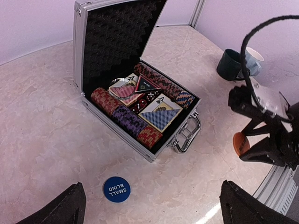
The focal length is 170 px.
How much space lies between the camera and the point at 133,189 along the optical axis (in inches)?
10.93

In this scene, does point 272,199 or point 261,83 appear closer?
point 272,199

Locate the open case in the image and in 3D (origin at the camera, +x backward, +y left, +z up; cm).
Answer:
(116,47), at (-33.4, 7.2, 14.1)

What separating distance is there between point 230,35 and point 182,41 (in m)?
0.272

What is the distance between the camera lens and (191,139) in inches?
13.95

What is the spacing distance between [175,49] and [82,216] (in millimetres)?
608

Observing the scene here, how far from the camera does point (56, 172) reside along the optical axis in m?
0.262

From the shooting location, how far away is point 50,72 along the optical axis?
0.406 meters

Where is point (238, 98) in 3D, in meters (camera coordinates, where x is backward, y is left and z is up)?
(-0.180, -0.107, 0.017)

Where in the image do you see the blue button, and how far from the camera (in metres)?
(116,189), 0.270 metres

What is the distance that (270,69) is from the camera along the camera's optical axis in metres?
0.581

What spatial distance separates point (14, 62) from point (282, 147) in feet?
2.306

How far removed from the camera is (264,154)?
19.3 cm

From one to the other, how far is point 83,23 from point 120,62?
0.714 feet

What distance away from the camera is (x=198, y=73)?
1.715ft

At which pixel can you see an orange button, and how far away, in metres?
(239, 143), 0.250 metres

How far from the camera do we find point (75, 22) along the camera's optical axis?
199mm

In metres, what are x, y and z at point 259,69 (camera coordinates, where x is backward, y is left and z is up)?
(-0.475, -0.383, 0.150)

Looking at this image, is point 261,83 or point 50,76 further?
point 261,83

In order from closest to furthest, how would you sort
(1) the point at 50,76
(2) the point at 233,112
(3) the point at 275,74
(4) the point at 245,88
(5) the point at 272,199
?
(4) the point at 245,88 → (5) the point at 272,199 → (1) the point at 50,76 → (2) the point at 233,112 → (3) the point at 275,74
